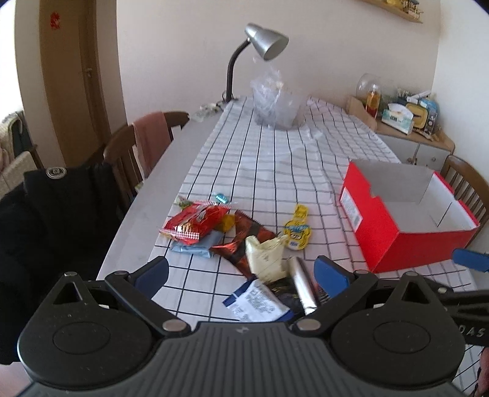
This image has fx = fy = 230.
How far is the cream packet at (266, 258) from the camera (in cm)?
34.0
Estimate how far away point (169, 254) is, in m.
0.378
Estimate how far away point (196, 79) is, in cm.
106.3
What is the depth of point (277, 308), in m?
0.269
